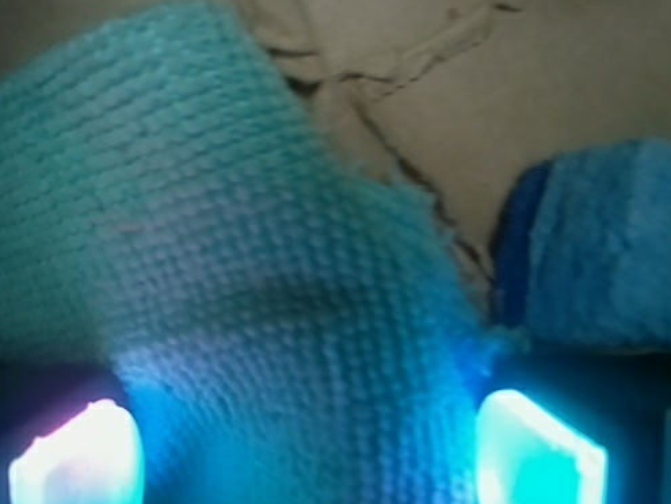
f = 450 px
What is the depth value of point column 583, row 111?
2.8 inches
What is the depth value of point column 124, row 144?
2.5 inches
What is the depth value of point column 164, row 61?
2.5 inches
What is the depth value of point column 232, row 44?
2.5 inches
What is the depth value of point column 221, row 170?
2.6 inches
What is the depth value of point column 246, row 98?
2.6 inches
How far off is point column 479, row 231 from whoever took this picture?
2.9 inches
